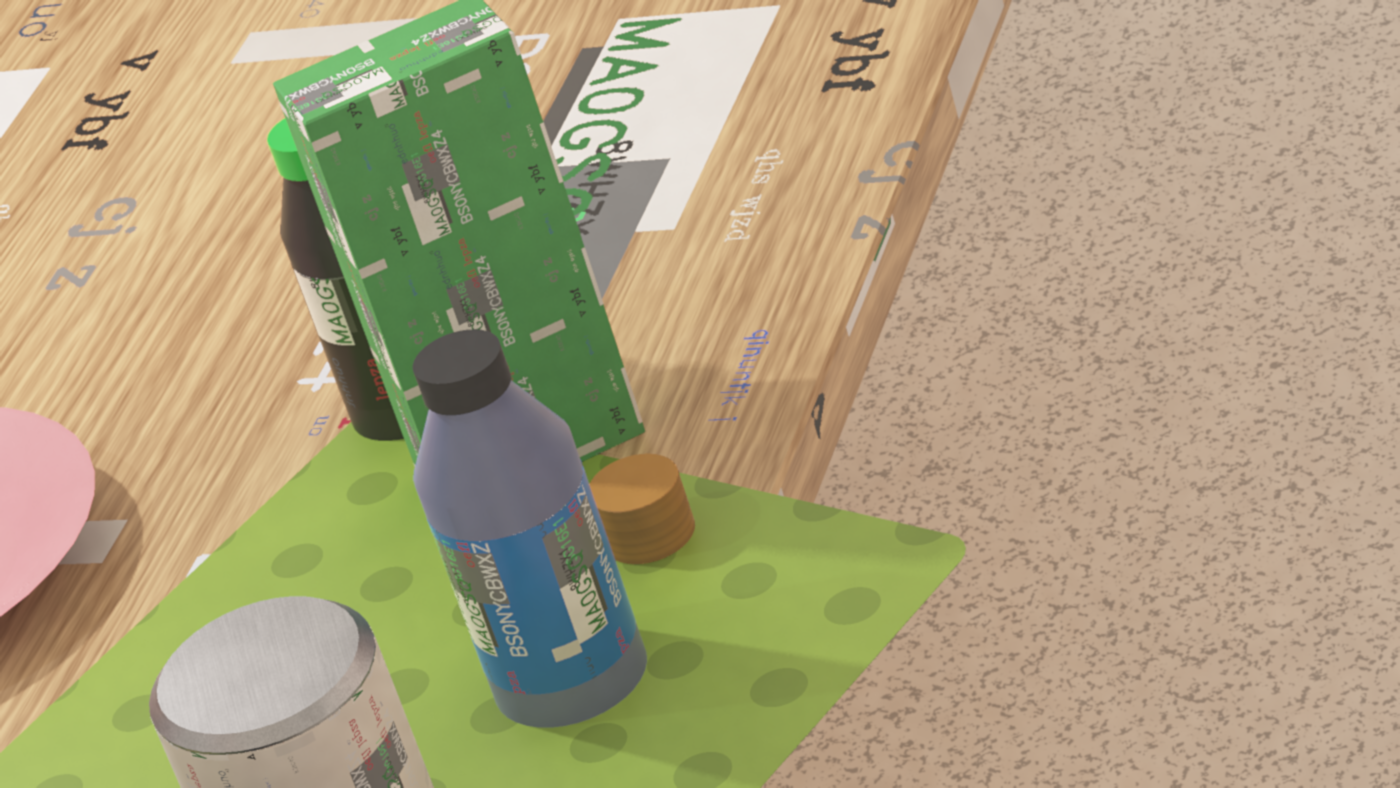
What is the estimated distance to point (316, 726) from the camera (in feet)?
4.10

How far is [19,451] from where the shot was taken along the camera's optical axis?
1.60 metres

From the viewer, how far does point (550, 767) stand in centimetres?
137.6

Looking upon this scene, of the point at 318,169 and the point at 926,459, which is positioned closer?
the point at 318,169

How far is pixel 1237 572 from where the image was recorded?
2372 millimetres

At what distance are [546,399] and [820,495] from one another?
1051mm

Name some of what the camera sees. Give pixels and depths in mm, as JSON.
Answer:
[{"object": "box", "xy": [457, 216], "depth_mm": 1450}]

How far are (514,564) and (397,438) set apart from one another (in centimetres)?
22.0

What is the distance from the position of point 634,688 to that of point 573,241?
0.17 metres

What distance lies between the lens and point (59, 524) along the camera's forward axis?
154.9cm

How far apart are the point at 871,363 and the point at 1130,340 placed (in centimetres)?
17.1

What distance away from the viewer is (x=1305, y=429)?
8.092ft

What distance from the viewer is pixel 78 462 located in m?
1.57

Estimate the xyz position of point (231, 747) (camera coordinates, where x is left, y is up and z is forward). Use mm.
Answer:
(143, -108, 1249)

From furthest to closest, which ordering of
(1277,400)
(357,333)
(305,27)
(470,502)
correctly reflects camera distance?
(1277,400)
(305,27)
(357,333)
(470,502)

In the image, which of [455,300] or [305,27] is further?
[305,27]

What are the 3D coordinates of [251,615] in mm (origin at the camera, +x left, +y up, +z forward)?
(143, -70, 1298)

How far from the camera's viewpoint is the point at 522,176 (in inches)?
57.22
